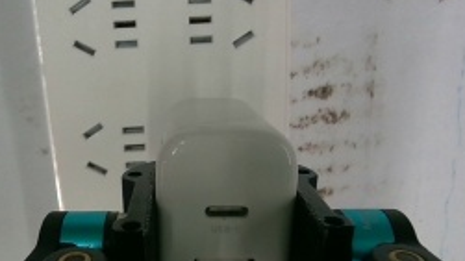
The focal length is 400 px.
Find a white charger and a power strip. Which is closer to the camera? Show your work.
White charger: at (226, 160), depth ~ 8.4 cm
Power strip: at (163, 23), depth ~ 13.4 cm
Depths: 8.4 < 13.4
Closer to the camera: white charger
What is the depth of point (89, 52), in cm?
13.7
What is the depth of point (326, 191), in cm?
18.0
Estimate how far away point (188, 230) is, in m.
0.088
